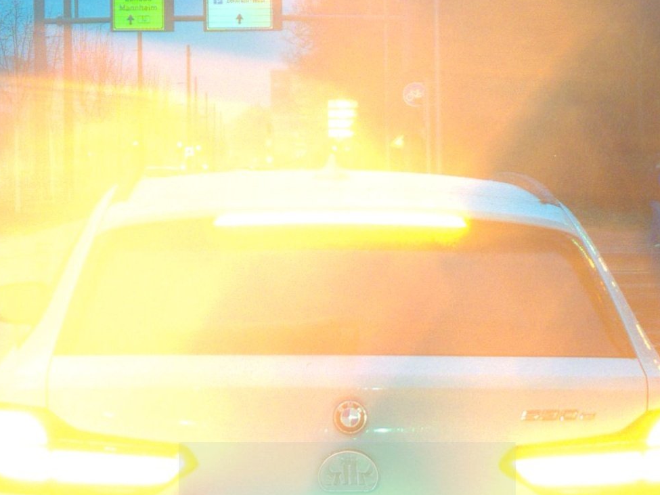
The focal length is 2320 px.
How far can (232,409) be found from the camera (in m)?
4.86

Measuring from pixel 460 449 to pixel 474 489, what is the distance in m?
0.09

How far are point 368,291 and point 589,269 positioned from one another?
0.47 m

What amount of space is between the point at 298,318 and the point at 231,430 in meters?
0.28

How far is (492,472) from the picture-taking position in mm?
4901

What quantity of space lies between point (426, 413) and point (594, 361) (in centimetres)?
38

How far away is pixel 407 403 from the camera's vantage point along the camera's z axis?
4882 mm

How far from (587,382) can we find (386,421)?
430mm

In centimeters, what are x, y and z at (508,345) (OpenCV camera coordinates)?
(38, 20, 495)

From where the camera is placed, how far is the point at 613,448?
492 cm

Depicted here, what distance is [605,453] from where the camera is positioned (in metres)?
4.92

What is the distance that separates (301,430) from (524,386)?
0.48 m

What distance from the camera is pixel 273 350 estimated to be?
4.93 meters

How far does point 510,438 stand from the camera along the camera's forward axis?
4884 millimetres

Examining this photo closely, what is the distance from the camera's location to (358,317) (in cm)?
491

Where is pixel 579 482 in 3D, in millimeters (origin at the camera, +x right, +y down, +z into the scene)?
(522, 488, 4886)

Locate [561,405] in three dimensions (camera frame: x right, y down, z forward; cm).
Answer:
(49, 33, 489)

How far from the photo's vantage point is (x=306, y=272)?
4.92 m
